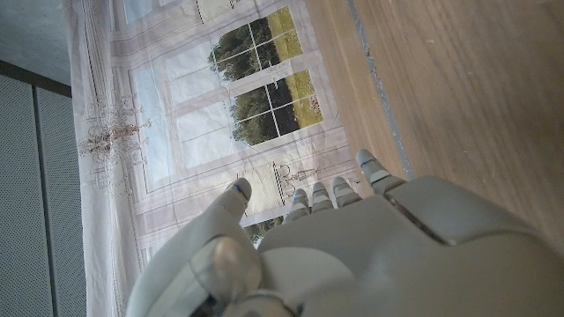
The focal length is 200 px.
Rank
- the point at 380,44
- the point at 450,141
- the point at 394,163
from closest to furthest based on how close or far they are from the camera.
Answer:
the point at 450,141 < the point at 380,44 < the point at 394,163

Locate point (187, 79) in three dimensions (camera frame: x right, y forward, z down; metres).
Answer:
(-0.284, 0.614, -0.241)

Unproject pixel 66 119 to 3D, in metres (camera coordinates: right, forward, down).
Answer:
(-1.384, 1.283, -0.265)

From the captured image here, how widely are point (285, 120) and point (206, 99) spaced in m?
0.249

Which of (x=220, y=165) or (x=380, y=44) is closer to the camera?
(x=380, y=44)

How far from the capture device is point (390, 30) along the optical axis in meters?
0.199

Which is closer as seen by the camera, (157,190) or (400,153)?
(400,153)

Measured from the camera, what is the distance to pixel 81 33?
27.52 inches

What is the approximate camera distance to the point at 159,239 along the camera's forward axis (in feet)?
1.851

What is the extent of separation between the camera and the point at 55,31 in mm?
946

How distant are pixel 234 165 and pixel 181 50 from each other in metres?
0.396

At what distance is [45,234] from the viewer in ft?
3.469

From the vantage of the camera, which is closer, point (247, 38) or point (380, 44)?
point (380, 44)

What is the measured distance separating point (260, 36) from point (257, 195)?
43.3 centimetres

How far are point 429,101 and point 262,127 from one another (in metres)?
0.424

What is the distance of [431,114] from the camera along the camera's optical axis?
17.3cm

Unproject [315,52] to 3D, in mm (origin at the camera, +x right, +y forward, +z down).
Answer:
(107, 552, -287)

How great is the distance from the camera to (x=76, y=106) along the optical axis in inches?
26.11

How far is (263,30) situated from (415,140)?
1.792ft

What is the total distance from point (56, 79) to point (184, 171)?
1.358 m

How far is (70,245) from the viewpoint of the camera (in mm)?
1147

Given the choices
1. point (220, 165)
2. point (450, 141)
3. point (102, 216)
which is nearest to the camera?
point (450, 141)

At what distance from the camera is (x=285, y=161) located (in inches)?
20.89
